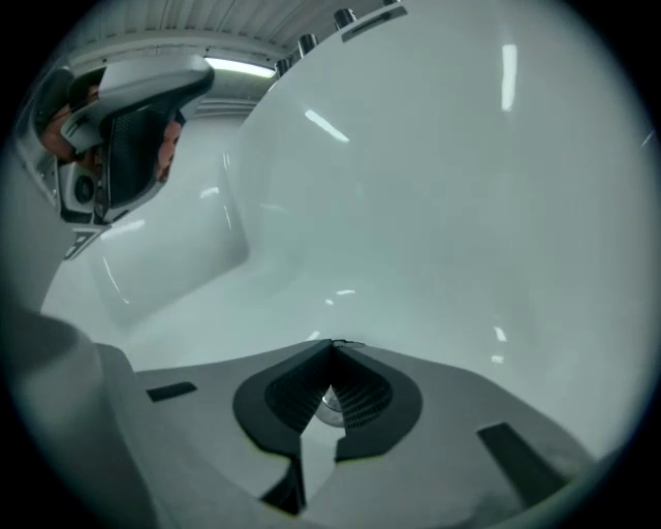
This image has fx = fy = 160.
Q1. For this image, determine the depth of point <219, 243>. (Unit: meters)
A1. 0.451 meters

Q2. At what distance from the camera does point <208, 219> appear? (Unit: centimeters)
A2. 45.0 centimeters

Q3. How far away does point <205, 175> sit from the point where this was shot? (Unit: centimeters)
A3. 47.0 centimeters

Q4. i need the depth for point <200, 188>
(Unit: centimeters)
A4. 46.5 centimeters

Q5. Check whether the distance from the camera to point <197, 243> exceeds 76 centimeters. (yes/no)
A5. no

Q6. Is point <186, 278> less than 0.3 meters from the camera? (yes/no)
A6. no

